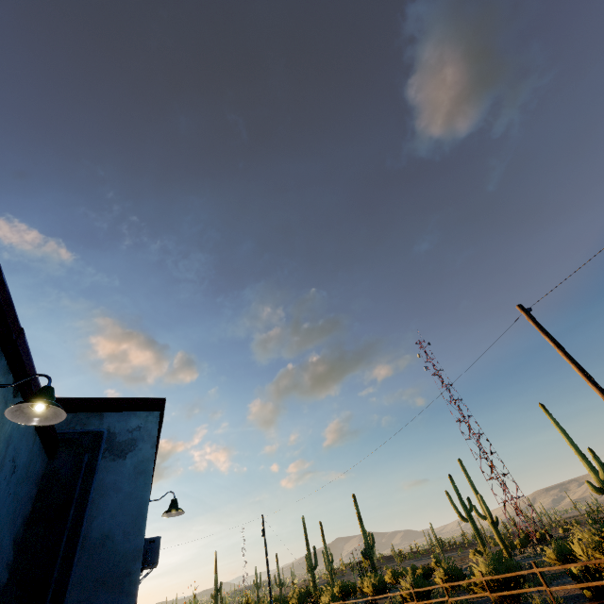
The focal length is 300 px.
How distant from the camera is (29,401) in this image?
2.73 m

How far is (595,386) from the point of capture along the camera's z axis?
8641mm

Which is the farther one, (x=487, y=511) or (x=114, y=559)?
(x=487, y=511)

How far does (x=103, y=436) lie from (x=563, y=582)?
70.6 feet

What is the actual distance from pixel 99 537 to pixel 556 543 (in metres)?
28.3

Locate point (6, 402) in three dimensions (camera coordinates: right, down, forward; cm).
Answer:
(-328, 112, 335)

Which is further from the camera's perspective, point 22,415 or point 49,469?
point 49,469

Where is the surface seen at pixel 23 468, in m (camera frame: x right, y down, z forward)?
(-3.73, 2.23, 4.04)

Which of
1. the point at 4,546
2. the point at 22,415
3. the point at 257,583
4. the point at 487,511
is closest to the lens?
the point at 22,415

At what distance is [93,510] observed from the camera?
15.6 feet

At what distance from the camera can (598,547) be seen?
11766mm

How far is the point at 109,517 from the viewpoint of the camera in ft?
15.6

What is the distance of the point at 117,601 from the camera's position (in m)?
4.20

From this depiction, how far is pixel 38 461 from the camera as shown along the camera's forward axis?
4.55 m

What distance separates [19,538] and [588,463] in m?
35.2

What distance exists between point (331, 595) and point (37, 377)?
29.5 metres

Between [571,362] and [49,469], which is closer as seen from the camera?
[49,469]

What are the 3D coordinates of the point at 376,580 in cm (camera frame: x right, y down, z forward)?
(693, 2609, 2825)

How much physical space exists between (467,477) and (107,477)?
4209cm

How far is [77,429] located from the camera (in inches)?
209

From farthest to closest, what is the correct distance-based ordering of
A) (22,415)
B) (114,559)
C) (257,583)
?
1. (257,583)
2. (114,559)
3. (22,415)

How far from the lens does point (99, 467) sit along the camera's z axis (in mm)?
5168

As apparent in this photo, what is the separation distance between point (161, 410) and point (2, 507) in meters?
2.67
